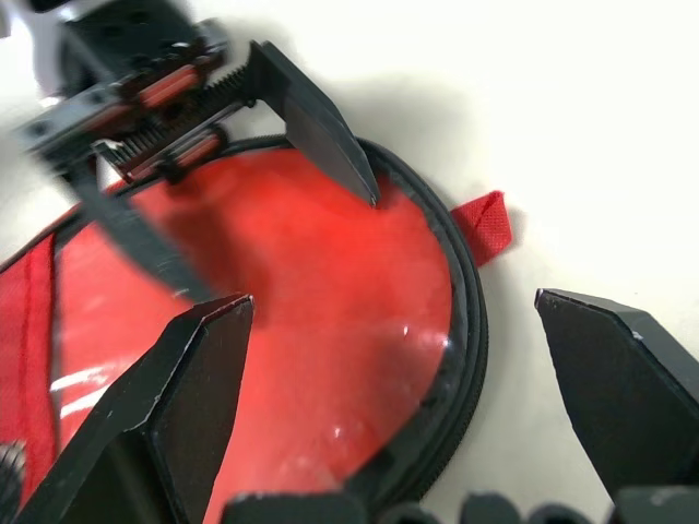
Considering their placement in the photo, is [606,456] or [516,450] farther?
[516,450]

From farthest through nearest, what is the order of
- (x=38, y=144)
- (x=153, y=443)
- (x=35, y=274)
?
(x=35, y=274) > (x=38, y=144) > (x=153, y=443)

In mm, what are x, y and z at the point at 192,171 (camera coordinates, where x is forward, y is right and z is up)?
(180, -64, 38)

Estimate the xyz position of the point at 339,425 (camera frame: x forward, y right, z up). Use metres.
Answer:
(0.133, -0.002, -0.050)

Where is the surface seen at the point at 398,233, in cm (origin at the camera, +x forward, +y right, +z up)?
(16.2, 2.0, 1.1)

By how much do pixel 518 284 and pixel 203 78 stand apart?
0.136 meters

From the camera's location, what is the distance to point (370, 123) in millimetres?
200

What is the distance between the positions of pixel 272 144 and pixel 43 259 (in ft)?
0.344

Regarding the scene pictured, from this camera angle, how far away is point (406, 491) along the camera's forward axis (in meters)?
0.122

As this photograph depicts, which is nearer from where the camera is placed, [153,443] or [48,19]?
[153,443]

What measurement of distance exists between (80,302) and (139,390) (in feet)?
0.410

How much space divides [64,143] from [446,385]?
14.0cm

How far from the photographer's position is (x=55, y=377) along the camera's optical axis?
150mm

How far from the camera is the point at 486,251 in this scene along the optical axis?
161 millimetres

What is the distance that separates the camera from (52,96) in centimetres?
14.9

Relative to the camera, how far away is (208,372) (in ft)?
0.242

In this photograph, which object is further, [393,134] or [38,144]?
[393,134]

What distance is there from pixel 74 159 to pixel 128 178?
0.023 m

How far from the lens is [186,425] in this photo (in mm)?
65

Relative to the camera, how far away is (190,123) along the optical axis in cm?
16.2

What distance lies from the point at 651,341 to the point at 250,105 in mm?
164

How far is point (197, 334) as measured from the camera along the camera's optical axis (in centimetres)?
7.3

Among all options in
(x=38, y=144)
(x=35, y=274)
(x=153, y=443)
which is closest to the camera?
(x=153, y=443)
